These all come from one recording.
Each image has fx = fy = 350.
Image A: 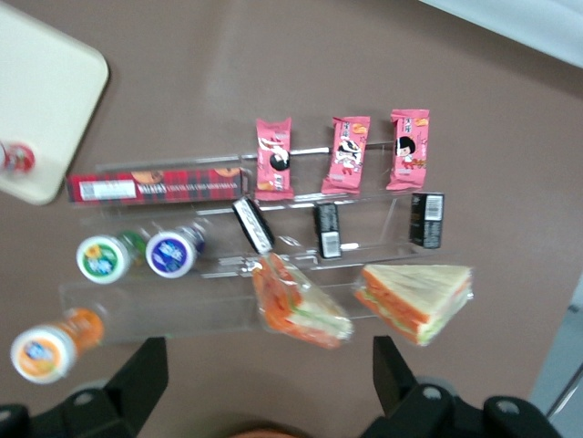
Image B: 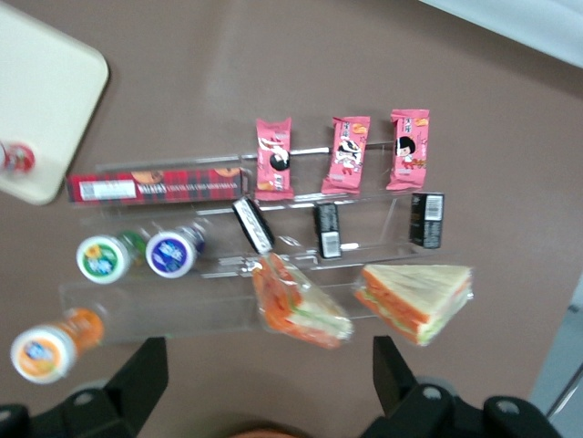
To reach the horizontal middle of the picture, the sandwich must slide left.
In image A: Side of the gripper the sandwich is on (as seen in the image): right
